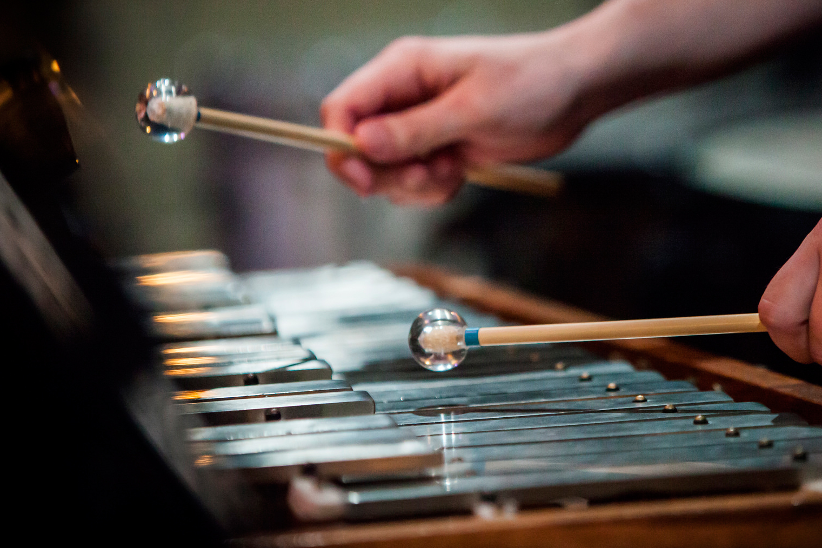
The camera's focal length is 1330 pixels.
the mallet near (186, 115) observed depth: 63.4 centimeters
